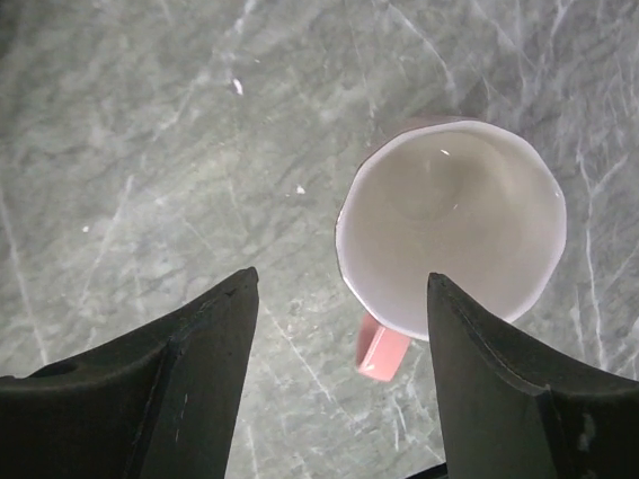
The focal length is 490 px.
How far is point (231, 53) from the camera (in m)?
0.269
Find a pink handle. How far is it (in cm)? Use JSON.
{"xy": [380, 343], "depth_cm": 20.2}
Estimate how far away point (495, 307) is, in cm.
18.9
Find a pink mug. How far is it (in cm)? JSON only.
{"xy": [453, 205], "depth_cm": 28.6}
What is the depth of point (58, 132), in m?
0.282
